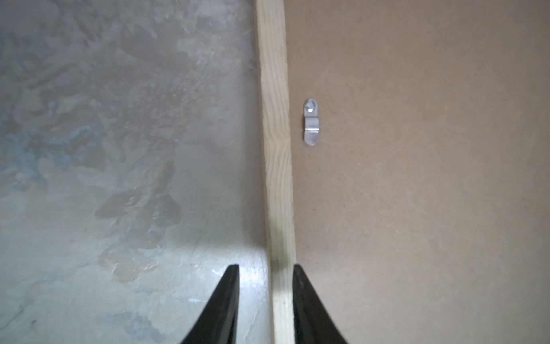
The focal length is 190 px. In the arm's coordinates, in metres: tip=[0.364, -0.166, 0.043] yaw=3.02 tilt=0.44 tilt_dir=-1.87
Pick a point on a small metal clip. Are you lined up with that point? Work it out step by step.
Small metal clip: pixel (310, 105)
Spot straight below the gripper: (258, 250)
Offset right in the image ~ 0.031 m
Offset up in the image ~ 0.084 m
Image right, in the arm's axes = (cos(yaw), sin(yaw)) = (cos(3.02), sin(3.02)) = (-0.993, 0.121)
Image up, in the arm's axes = (-sin(yaw), cos(yaw)) = (-0.121, -0.993)
Move = offset right * image right + offset up * image up = 0.031 * (-0.993, 0.121) + 0.084 * (-0.121, -0.993) = (-0.041, -0.080) m
Goal = tip + move = (0.364, -0.166) + (-0.041, -0.080) = (0.323, -0.246) m
Length of the move = sqrt((-0.041)**2 + (-0.080)**2) = 0.090 m
Lined up (within 0.02 m)? 0.090 >= 0.02, so no
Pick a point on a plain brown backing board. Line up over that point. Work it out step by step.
Plain brown backing board: pixel (422, 177)
Spot straight below the gripper: (258, 250)
Offset right in the image ~ 0.106 m
Offset up in the image ~ 0.043 m
Image right, in the arm's axes = (cos(yaw), sin(yaw)) = (cos(3.02), sin(3.02)) = (-0.993, 0.121)
Image up, in the arm's axes = (-sin(yaw), cos(yaw)) = (-0.121, -0.993)
Move = offset right * image right + offset up * image up = 0.106 * (-0.993, 0.121) + 0.043 * (-0.121, -0.993) = (-0.110, -0.030) m
Goal = tip + move = (0.364, -0.166) + (-0.110, -0.030) = (0.254, -0.196) m
Length of the move = sqrt((-0.110)**2 + (-0.030)**2) = 0.114 m
Already lined up (within 0.02 m)? 0.114 >= 0.02, so no
